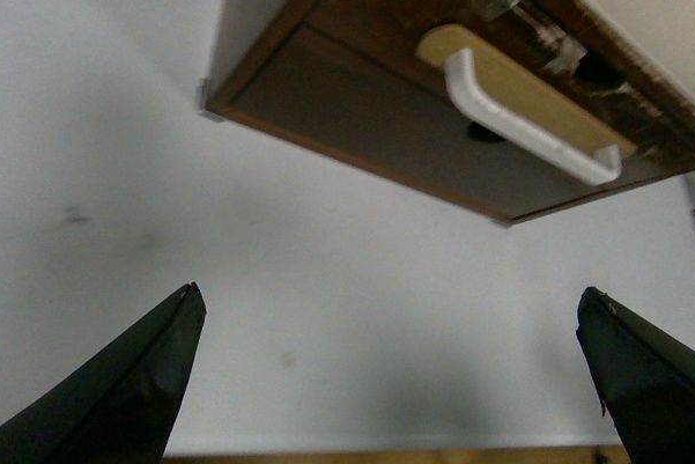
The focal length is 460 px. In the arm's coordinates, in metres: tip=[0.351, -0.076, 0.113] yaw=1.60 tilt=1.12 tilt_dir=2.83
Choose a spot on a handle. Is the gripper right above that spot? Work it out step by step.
Handle: at (598, 169)
Spot straight below the gripper: (130, 374)
Error right in the picture ≈ 0.231 m
Error up in the picture ≈ 0.132 m
Picture right, in the arm's axes = (cos(yaw), sin(yaw)) = (cos(1.60), sin(1.60)) = (-0.029, 1.000)
Picture up, in the arm's axes = (-sin(yaw), cos(yaw)) = (-1.000, -0.029)
Move = error right × picture right + error up × picture up = 0.231 × (-0.029, 1.000) + 0.132 × (-1.000, -0.029) = (-0.139, 0.227) m
New position = tip + move = (0.351, -0.076) + (-0.139, 0.227) = (0.212, 0.151) m
Distance to move = √((-0.139)² + 0.227²) = 0.266 m
Lined up (within 0.02 m)? 0.266 ≥ 0.02, so no
